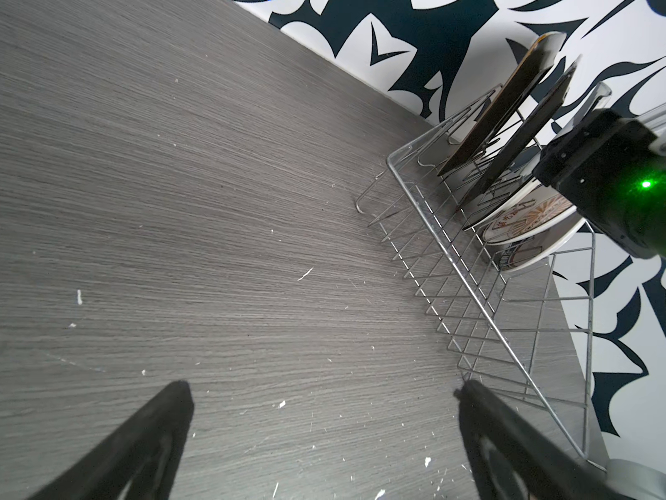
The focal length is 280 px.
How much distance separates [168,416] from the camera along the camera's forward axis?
0.08 m

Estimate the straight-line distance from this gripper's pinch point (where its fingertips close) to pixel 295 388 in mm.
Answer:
186

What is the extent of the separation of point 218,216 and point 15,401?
0.572 feet

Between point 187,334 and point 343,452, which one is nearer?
point 187,334

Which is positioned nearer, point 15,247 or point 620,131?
point 15,247

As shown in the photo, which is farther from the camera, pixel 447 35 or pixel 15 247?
pixel 447 35

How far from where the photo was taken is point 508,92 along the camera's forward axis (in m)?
0.37

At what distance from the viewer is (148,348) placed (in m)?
0.21

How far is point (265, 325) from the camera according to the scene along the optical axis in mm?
264

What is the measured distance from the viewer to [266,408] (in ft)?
0.80

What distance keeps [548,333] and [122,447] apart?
2.377 ft

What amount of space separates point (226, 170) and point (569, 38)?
60.3 cm

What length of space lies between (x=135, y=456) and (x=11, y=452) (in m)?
0.17

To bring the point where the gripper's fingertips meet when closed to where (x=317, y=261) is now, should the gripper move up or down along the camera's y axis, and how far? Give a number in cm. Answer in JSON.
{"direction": "up", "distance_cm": 3.5}

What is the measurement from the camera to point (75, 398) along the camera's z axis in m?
0.18

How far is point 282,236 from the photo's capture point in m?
0.30

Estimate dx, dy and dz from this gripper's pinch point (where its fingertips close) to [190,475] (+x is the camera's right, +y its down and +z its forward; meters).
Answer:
(-0.098, 0.104, 0.107)

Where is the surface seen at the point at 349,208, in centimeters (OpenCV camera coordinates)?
(2.1, -5.2, 37.0)

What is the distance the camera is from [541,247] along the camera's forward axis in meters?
0.44

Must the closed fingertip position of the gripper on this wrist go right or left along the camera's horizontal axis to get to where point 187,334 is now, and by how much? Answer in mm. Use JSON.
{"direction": "left", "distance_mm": 114}

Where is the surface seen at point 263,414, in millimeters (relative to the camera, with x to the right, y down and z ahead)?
(-60, 132, 242)

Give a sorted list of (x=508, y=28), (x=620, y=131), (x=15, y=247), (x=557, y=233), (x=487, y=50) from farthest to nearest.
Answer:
(x=487, y=50) > (x=508, y=28) > (x=557, y=233) > (x=620, y=131) > (x=15, y=247)

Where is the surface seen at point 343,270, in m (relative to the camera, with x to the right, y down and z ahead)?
(0.012, 0.022, 0.335)

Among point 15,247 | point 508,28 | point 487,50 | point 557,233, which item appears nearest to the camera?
point 15,247

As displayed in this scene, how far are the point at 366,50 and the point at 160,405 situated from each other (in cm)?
53.9

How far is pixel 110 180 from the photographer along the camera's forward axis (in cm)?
21.7

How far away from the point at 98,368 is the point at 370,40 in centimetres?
52.9
